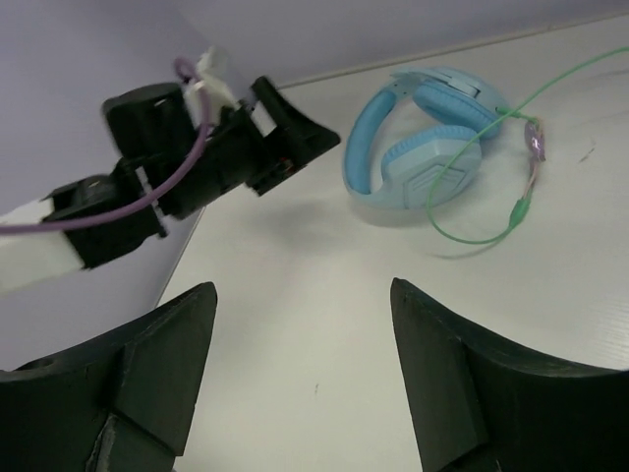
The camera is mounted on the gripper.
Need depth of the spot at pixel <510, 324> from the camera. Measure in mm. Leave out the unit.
361
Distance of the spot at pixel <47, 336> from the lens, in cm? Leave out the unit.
69.3
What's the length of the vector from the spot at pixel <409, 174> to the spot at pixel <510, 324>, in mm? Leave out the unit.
174
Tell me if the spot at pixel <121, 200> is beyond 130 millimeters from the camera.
Yes
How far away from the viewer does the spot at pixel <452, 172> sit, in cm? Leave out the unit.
39.6
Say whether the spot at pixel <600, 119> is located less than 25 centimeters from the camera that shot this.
No
